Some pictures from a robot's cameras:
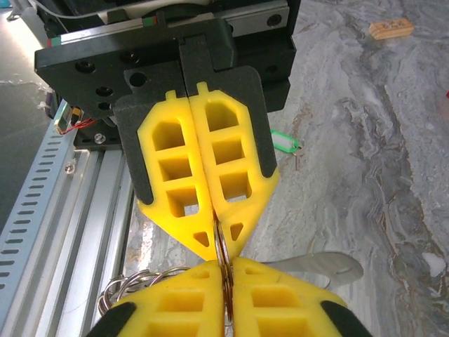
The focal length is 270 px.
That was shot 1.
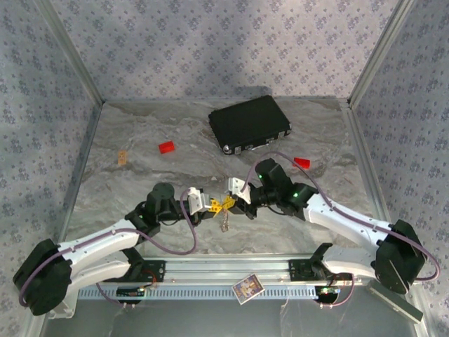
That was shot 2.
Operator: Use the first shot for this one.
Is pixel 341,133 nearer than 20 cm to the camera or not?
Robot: No.
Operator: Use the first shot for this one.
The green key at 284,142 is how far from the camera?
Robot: 33.2 cm.
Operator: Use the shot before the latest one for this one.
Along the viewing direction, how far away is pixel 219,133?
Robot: 9.4 cm.
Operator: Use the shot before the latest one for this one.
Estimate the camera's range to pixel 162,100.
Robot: 9.5 cm.
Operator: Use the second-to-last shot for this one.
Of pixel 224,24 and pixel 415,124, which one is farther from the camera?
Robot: Pixel 415,124.
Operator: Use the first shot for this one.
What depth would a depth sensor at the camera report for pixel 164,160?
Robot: 9.4 cm.
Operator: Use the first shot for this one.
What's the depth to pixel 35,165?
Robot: 33.6 cm.
